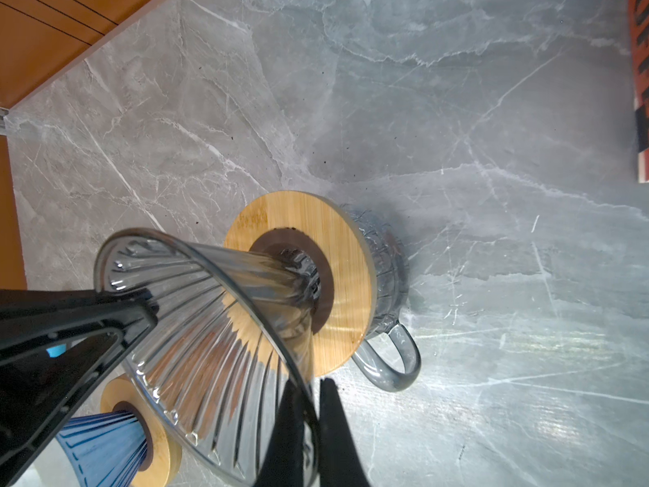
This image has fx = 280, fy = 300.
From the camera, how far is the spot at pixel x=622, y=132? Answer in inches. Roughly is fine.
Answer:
approximately 7 inches
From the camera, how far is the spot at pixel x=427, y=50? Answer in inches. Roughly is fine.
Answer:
approximately 8 inches
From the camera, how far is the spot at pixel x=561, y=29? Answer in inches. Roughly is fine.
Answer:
approximately 7 inches
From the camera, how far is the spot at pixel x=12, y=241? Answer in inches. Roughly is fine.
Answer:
approximately 21 inches
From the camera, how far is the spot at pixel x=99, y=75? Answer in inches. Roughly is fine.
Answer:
approximately 15 inches
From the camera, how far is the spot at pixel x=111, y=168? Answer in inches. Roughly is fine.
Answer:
approximately 15 inches
